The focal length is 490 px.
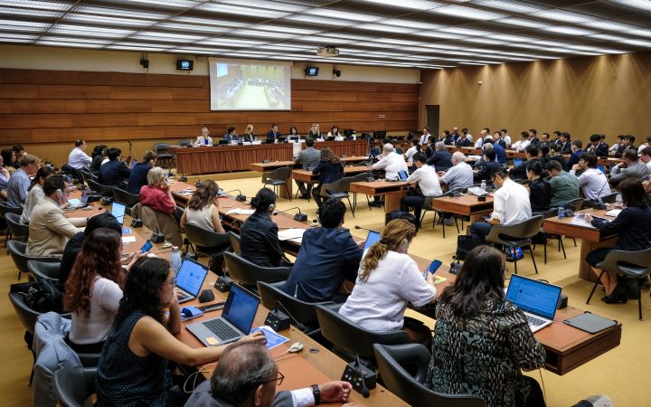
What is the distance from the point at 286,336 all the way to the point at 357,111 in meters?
17.1

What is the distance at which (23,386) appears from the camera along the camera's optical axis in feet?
11.7

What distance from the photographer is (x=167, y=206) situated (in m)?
5.86

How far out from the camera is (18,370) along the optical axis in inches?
149

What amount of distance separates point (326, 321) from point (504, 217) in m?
3.62

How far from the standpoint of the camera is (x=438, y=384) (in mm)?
2338

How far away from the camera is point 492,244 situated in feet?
18.7

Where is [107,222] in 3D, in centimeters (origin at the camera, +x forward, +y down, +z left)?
(343, 14, 153)

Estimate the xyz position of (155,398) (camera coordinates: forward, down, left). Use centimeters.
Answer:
(220, 88, 76)

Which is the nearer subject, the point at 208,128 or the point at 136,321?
the point at 136,321

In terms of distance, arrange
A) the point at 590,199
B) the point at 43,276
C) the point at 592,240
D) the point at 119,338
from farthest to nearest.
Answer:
the point at 590,199
the point at 592,240
the point at 43,276
the point at 119,338

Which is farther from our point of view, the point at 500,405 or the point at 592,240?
the point at 592,240

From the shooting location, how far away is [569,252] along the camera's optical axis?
6758mm

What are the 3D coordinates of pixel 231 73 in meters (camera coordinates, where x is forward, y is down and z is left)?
(15.81, -4.19, 3.02)

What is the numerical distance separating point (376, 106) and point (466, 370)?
18.2 meters

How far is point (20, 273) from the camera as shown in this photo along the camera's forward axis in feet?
19.6

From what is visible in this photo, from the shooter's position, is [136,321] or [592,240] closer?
[136,321]

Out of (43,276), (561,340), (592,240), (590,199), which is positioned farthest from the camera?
(590,199)

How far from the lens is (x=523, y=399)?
239 cm

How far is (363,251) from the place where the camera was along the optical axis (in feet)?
12.1

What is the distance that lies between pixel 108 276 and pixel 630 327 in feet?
14.4

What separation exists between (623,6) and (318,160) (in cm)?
584

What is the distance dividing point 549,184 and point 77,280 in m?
5.96
